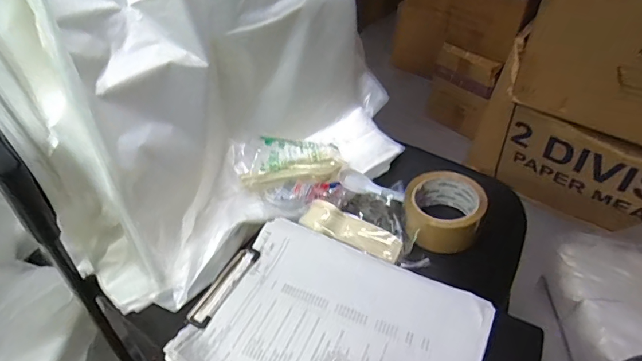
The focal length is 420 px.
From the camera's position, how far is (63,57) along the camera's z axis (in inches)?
14.51

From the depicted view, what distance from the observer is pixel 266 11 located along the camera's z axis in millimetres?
579

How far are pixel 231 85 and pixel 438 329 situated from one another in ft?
1.35

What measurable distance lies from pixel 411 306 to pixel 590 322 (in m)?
0.57

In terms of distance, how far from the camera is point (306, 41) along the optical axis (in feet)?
2.12

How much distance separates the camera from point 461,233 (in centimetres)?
51.3

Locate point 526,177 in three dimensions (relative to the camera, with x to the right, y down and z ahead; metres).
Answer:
(0.560, -0.008, 1.163)

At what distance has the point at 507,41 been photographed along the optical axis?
4.268 ft

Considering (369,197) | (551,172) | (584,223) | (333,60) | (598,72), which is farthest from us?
(584,223)

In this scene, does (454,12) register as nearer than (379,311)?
No

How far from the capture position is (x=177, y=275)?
1.653 ft

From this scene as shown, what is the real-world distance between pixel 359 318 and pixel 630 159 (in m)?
0.78

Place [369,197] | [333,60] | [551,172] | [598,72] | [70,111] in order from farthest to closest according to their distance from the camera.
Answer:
1. [551,172]
2. [598,72]
3. [333,60]
4. [369,197]
5. [70,111]

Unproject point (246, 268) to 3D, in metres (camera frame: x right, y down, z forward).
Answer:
(-0.091, 0.107, 0.509)

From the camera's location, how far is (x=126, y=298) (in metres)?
0.48

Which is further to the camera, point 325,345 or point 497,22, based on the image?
point 497,22

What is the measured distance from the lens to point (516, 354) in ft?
1.52

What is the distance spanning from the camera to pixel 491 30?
1.27 metres

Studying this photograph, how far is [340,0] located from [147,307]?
19.53 inches

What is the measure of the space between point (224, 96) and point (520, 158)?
2.807ft

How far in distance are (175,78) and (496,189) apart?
0.47 metres

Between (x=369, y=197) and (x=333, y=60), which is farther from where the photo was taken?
(x=333, y=60)

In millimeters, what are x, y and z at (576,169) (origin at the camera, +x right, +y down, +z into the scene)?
(603, -26, 1010)
